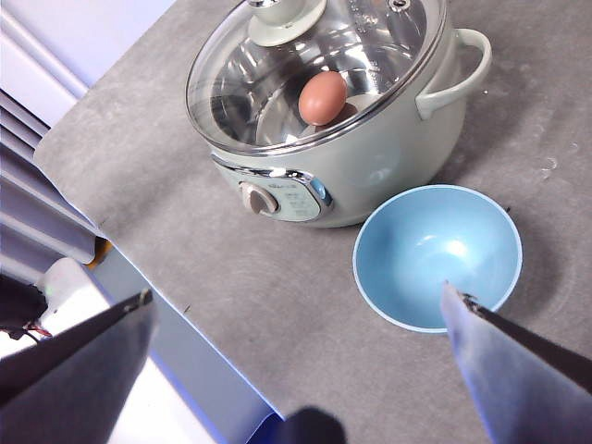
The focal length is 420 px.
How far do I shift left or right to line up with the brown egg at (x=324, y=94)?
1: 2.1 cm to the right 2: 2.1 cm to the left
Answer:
1
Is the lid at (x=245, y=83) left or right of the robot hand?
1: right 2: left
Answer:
2
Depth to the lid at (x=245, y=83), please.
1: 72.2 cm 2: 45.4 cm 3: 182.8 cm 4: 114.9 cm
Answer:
2
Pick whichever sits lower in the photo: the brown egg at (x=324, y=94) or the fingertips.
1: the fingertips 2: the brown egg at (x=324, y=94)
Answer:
1
